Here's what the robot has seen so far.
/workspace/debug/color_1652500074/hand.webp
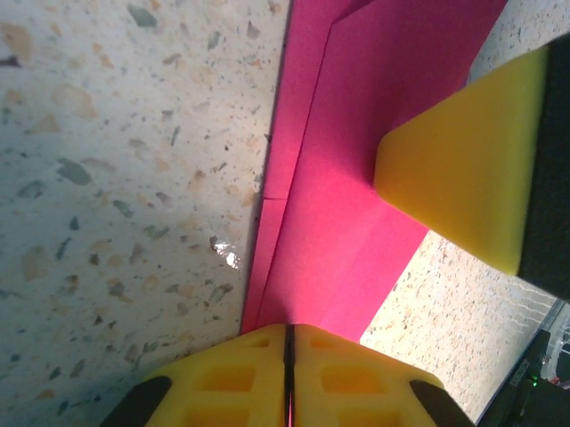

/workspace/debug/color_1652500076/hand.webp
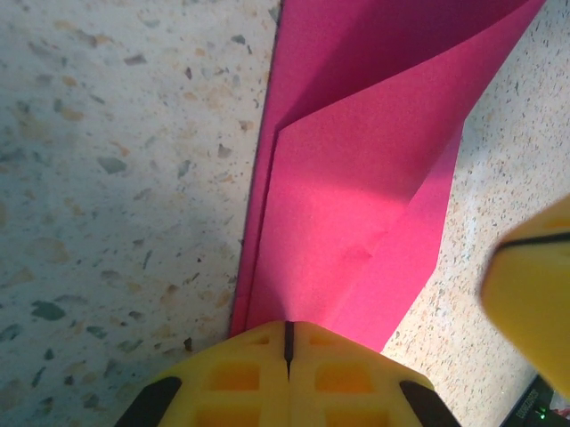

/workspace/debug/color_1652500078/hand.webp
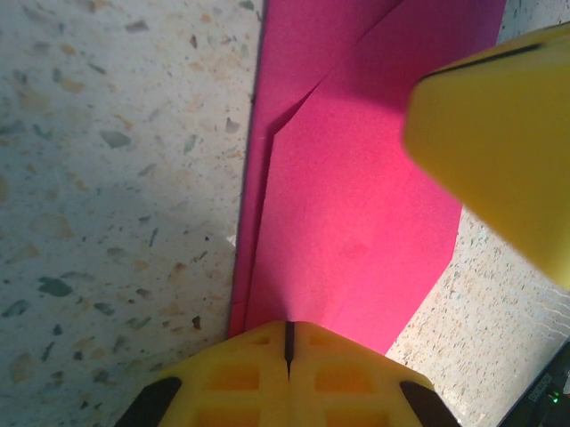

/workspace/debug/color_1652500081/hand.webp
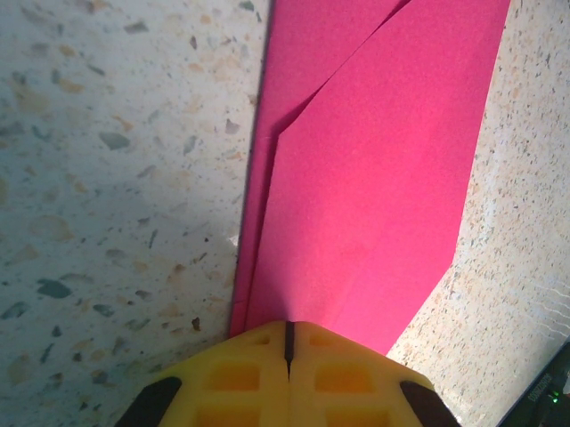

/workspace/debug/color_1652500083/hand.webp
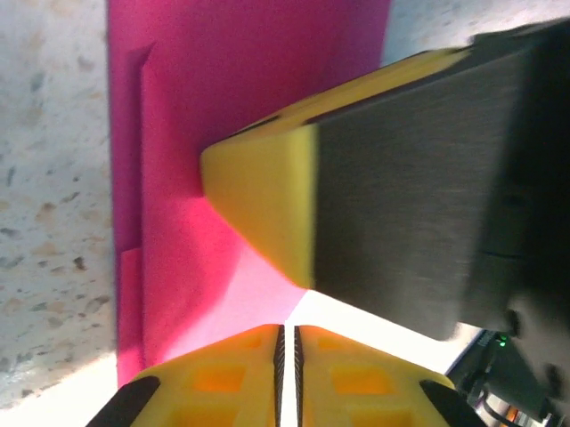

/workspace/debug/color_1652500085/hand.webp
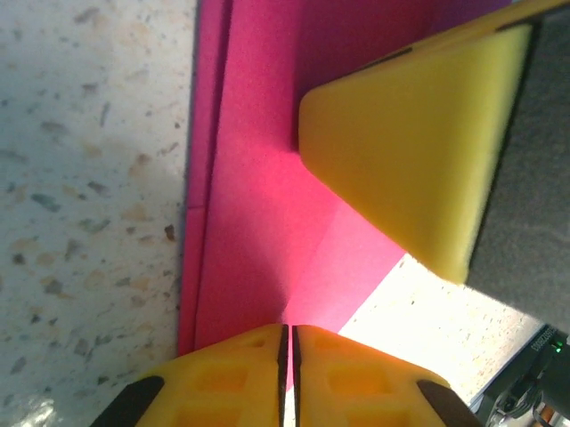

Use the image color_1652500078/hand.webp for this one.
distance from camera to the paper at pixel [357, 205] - 3.8 inches
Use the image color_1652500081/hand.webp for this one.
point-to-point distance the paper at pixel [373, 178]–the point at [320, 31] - 1.6 inches
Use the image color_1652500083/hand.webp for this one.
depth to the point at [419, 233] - 2.5 inches
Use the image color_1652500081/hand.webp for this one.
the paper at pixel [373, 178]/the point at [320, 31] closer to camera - the point at [320, 31]
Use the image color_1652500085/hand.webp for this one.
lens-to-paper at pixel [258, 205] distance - 2.9 inches
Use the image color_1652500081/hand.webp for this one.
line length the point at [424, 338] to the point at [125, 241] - 5.4 inches
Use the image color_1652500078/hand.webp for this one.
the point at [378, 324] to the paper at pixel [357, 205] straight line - 2.0 inches
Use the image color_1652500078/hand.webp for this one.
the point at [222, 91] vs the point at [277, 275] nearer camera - the point at [222, 91]
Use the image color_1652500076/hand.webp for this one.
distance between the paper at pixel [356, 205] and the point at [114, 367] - 2.7 inches
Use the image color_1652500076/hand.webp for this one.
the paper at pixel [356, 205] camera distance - 3.9 inches
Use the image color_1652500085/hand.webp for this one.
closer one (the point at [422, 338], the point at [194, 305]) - the point at [194, 305]
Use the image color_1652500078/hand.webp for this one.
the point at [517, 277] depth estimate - 8.3 inches
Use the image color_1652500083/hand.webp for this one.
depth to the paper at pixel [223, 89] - 3.5 inches
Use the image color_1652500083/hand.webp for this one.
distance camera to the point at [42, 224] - 2.8 inches
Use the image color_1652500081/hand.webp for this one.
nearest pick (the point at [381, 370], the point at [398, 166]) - the point at [381, 370]
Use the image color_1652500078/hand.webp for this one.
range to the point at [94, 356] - 2.5 inches
